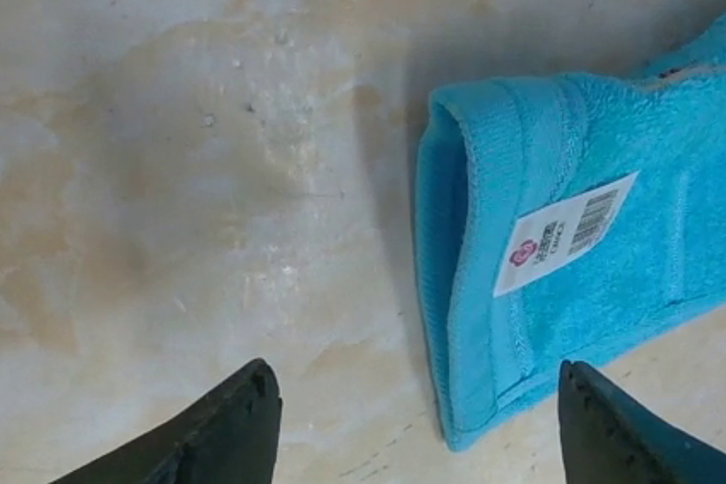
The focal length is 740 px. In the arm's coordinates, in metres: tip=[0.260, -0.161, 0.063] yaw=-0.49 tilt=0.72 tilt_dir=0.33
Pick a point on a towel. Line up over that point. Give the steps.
Towel: at (624, 195)
Where the gripper would land: (310, 295)
Offset right in the picture ≈ 0.093 m
Offset up in the picture ≈ 0.019 m
Picture right, in the arm's axes = (cos(yaw), sin(yaw)) = (cos(-0.49), sin(-0.49)) = (0.882, -0.471)
Picture up, in the arm's axes = (-sin(yaw), cos(yaw)) = (0.471, 0.882)
Move = offset right × picture right + offset up × picture up = 0.093 × (0.882, -0.471) + 0.019 × (0.471, 0.882) = (0.091, -0.027) m
Target = tip + move = (0.260, -0.161) + (0.091, -0.027) = (0.351, -0.188) m
Distance to move = √(0.091² + (-0.027)²) = 0.095 m
Lined up already (within 0.02 m)? 0.095 ≥ 0.02, so no
